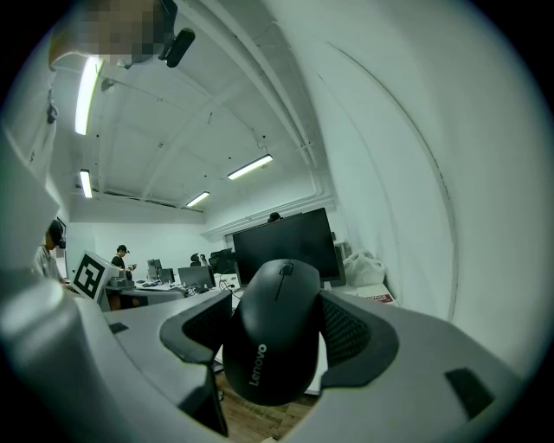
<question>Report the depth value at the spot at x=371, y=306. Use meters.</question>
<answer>0.06</answer>
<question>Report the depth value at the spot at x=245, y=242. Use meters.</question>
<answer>0.82</answer>
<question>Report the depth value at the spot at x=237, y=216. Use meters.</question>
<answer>4.35</answer>
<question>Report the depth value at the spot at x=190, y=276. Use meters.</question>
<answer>1.37</answer>
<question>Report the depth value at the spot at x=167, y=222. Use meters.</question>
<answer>4.03</answer>
